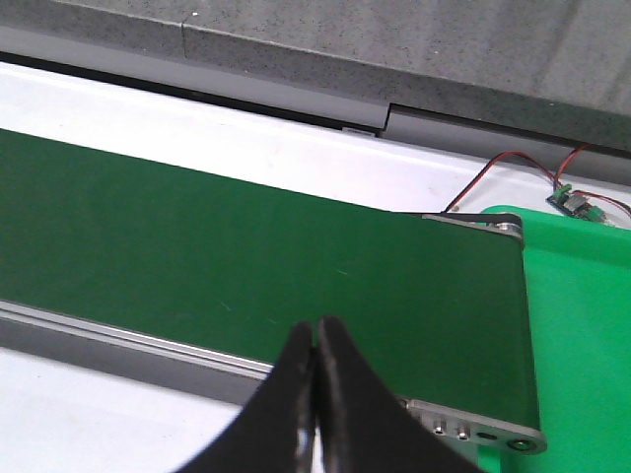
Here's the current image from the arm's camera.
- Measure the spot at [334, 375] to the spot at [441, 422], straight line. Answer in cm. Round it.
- about 22 cm
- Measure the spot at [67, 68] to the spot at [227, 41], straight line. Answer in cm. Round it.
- about 22 cm
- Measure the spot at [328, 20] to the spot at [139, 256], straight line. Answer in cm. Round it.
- about 35 cm
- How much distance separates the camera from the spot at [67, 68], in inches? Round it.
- about 23 in
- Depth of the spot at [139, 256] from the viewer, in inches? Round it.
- about 13 in
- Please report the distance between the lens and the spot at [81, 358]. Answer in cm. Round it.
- about 34 cm
